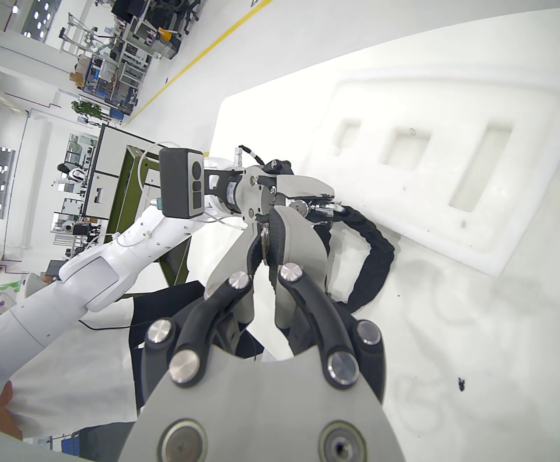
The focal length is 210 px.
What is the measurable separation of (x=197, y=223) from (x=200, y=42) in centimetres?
353.0

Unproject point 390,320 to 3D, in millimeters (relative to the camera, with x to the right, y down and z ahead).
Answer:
(162, 135, 282)

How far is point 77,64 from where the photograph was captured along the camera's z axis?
164.96 inches

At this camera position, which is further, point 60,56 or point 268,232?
point 60,56

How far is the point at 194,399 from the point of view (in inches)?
2.12

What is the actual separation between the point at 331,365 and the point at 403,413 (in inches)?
12.92

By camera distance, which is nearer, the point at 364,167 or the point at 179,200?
the point at 179,200

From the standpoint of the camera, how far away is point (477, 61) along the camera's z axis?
228mm

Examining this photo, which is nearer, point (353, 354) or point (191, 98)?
point (353, 354)

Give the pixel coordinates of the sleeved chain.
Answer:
(376, 257)

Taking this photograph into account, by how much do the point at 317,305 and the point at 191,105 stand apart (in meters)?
3.099

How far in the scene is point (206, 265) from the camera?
24.88 inches

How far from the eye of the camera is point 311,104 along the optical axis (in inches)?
15.98

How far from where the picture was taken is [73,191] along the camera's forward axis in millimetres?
4263

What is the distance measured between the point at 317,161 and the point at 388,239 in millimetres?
168

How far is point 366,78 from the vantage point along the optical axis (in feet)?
1.025

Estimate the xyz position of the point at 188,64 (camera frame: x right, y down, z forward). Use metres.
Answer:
(-1.222, -2.284, 2.883)

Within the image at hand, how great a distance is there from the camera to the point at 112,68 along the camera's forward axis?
173.43 inches
